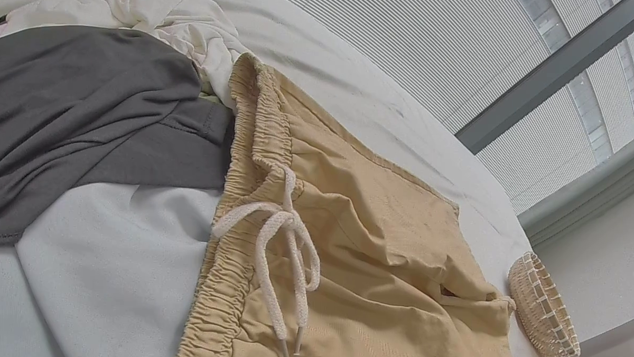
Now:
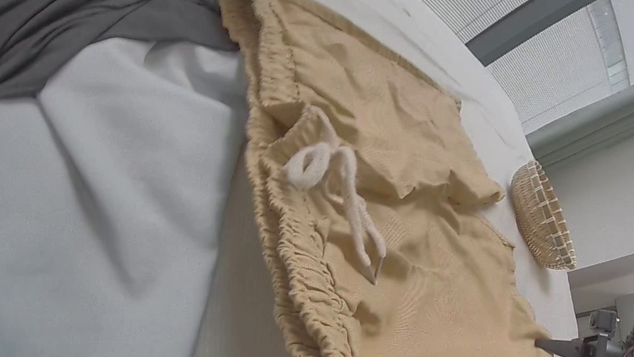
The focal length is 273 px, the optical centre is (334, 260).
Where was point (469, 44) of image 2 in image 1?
[458, 134]
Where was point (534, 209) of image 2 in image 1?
[533, 304]
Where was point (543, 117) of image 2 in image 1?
[533, 194]
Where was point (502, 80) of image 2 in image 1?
[492, 165]
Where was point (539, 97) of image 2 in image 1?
[528, 178]
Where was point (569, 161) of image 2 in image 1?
[562, 235]
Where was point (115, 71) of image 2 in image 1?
[95, 225]
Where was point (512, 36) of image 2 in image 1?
[499, 123]
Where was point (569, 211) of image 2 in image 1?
[567, 289]
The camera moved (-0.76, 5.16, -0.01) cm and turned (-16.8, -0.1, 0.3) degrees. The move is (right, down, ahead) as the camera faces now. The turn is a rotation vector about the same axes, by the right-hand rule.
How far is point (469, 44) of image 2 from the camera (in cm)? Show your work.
Match in image 1: (458, 134)
Lens distortion: too large to triangulate
Depth ~ 109.7 cm
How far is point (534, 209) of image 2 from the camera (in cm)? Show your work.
Match in image 1: (533, 304)
Lens distortion: too large to triangulate
Depth ~ 47.2 cm
